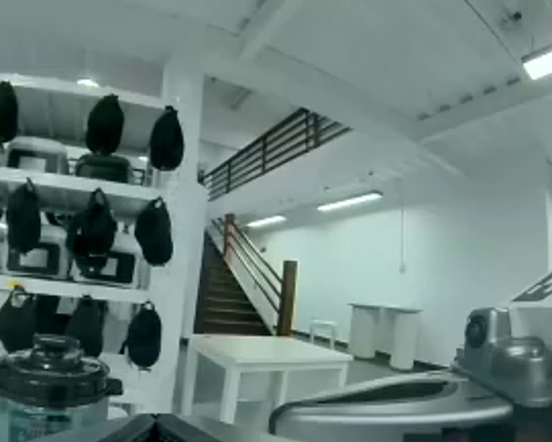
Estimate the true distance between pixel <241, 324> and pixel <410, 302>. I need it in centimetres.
230.8 cm
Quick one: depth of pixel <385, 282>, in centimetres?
449.0 cm
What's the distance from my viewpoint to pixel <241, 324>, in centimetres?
435.1 cm
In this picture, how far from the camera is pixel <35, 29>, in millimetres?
1522 mm
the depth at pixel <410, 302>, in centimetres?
416.3 cm
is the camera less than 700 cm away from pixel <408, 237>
yes
